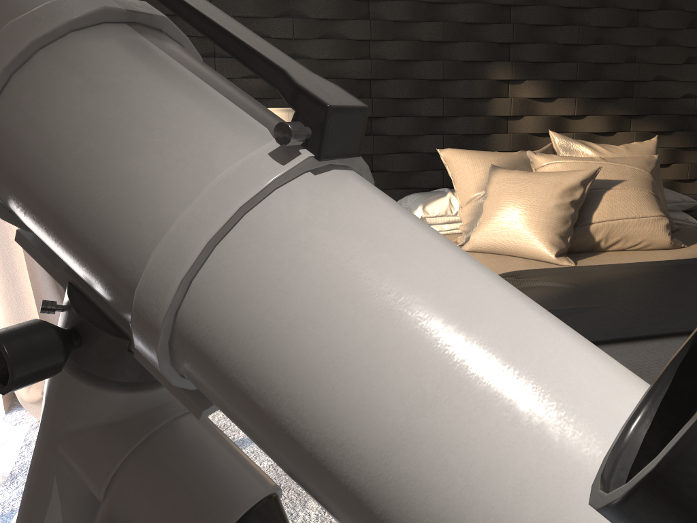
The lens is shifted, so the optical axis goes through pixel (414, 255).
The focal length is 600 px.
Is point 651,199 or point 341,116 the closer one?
point 341,116

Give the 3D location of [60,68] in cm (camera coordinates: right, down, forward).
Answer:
(-12, -6, 21)

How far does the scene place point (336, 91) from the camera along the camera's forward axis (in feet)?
0.68

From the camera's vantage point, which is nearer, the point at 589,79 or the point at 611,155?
the point at 611,155

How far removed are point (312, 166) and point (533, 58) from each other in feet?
11.3

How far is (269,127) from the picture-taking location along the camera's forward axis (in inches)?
8.3

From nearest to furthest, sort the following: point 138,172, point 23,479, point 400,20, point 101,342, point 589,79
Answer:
point 138,172, point 101,342, point 23,479, point 400,20, point 589,79

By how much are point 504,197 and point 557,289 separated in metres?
0.65

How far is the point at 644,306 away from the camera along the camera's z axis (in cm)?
185

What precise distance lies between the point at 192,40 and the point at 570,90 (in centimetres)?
209

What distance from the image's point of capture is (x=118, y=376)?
0.25 meters

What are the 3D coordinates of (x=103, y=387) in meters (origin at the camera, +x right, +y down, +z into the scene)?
(-0.13, 0.06, 0.26)

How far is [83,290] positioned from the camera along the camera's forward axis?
0.83ft

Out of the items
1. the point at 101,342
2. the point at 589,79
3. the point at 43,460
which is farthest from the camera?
the point at 589,79

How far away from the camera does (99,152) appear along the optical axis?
0.64 feet

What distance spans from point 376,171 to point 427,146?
322 mm

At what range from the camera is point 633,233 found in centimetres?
256

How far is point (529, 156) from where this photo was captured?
2.84 metres

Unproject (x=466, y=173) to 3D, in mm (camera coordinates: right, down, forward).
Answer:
(252, -392, 2881)

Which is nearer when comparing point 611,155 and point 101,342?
point 101,342

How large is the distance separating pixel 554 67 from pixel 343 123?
3.51 metres

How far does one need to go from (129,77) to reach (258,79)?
10.1ft

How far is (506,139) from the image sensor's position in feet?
11.3
